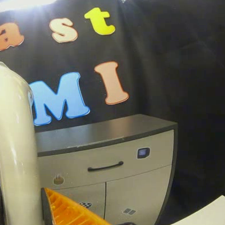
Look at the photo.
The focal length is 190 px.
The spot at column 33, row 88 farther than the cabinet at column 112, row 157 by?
49.2 centimetres
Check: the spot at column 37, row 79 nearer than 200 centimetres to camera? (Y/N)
Y
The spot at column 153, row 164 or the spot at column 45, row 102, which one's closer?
The spot at column 153, row 164
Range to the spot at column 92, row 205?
55.2 centimetres
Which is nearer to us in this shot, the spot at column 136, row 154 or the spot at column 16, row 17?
The spot at column 136, row 154
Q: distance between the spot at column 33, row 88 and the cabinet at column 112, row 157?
75.5 centimetres
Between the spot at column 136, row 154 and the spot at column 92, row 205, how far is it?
23.0 centimetres
